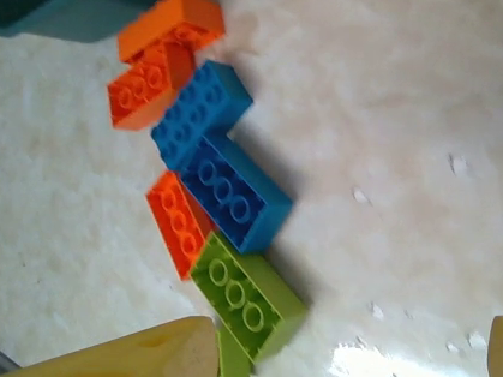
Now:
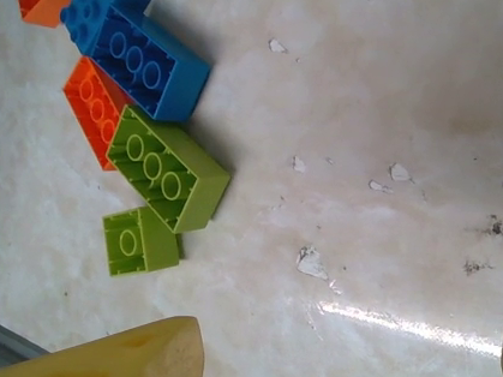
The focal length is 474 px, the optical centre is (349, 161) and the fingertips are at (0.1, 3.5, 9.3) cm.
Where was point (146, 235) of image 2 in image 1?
[224, 359]
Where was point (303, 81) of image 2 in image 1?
[385, 234]
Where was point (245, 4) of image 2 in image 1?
[330, 149]
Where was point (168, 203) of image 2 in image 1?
[250, 333]
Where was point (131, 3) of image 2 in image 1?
[218, 127]
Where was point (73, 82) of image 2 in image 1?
[156, 189]
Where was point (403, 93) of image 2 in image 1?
[485, 267]
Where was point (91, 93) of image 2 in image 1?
[174, 204]
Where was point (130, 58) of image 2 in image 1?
[218, 187]
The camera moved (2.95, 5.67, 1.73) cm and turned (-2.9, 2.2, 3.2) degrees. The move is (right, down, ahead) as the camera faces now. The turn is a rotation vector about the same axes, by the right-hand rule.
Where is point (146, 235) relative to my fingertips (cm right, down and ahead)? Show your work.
Match in image 1: (224, 359)
Lens distortion: small
Without the rotation = (224, 359) rotated by (2.9, -2.2, -3.2) degrees = (218, 340)
Shift in y = 340 − 235 = 105 px
Pixels from centre = 340 − 161 = 179 px
Depth = (focal length × move down − pixels from centre × move ahead) ÷ shift = (474 × 5.67 − 179 × 1.73) ÷ 105 = (2687.58 − 309.67) ÷ 105 = 2377.91 ÷ 105 = 22.6 cm
Right of the camera = (x − centre x) × depth ÷ focal length = (146 − 349) × 22.6 ÷ 474 = -9.7 cm
Down from the camera = (y − centre y) × depth ÷ focal length = (235 − 161) × 22.6 ÷ 474 = 3.5 cm
From the fingertips = (right, down, depth) − fingertips = (-9.7, 3.5, 22.6) − (0.1, 3.5, 9.3) = (-9.8, 0.0, 13.3) cm
If I closed now, would that point be between the fingertips? no
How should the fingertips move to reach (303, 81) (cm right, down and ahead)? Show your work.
Match in image 1: (385, 234)
Lens distortion: small
Without the rotation = (385, 234) rotated by (2.9, -2.2, -3.2) degrees = (370, 208)
Shift in y = 208 − 81 = 127 px
Pixels from centre = 208 − 161 = 47 px
Depth = (focal length × move down − pixels from centre × move ahead) ÷ shift = (474 × 5.67 − 47 × 1.73) ÷ 127 = (2687.58 − 81.31) ÷ 127 = 2606.27 ÷ 127 = 20.5 cm
Right of the camera = (x − centre x) × depth ÷ focal length = (303 − 349) × 20.5 ÷ 474 = -2.0 cm
Down from the camera = (y − centre y) × depth ÷ focal length = (81 − 161) × 20.5 ÷ 474 = -3.5 cm
From the fingertips = (right, down, depth) − fingertips = (-2.0, -3.5, 20.5) − (0.1, 3.5, 9.3) = (-2.1, -7.0, 11.2) cm
If I closed now, would that point be between the fingertips? no
